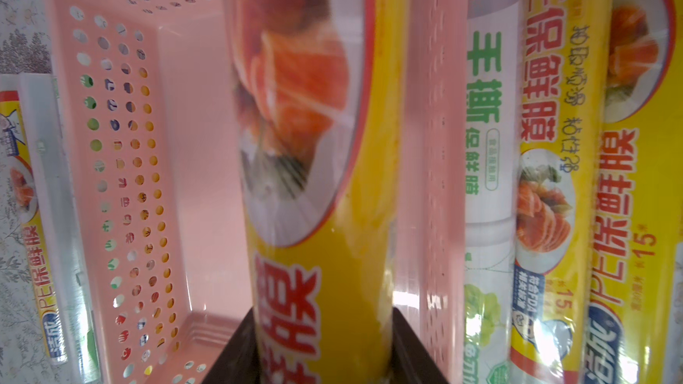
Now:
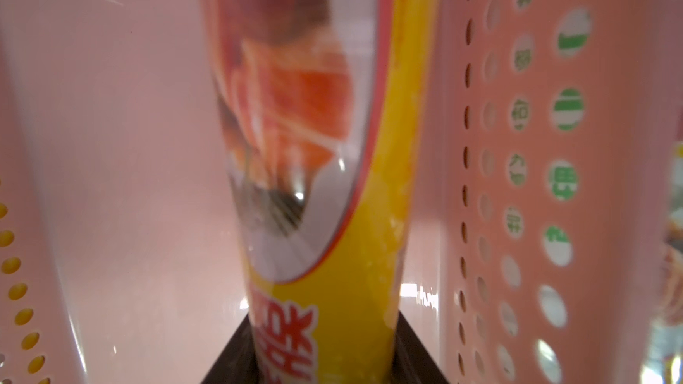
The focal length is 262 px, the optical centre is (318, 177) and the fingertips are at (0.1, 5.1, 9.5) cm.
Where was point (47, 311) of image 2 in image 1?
[171, 225]
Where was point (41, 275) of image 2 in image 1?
[169, 203]
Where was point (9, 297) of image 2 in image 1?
[155, 213]
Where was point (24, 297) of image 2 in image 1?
[161, 215]
